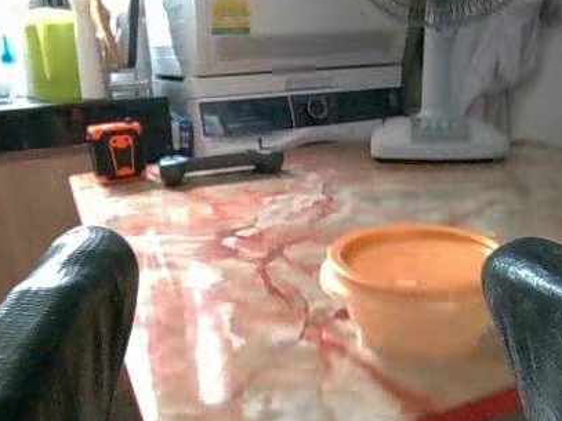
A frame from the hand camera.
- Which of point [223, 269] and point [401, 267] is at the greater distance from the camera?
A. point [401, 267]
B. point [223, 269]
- B
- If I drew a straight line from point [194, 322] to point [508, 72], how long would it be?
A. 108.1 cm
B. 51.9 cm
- A
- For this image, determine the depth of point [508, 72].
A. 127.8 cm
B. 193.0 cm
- A
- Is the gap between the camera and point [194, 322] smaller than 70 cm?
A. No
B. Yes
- B
